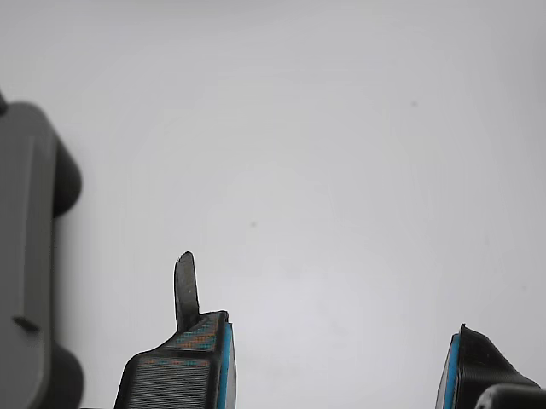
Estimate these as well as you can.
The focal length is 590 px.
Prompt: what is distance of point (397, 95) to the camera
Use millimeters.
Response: 343 millimeters

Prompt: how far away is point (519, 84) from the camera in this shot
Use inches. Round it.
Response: 14 inches

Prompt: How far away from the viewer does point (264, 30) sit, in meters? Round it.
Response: 0.37 meters

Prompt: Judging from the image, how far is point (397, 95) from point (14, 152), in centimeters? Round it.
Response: 22 centimeters

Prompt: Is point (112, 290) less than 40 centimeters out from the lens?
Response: yes

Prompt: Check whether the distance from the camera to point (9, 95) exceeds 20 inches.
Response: no

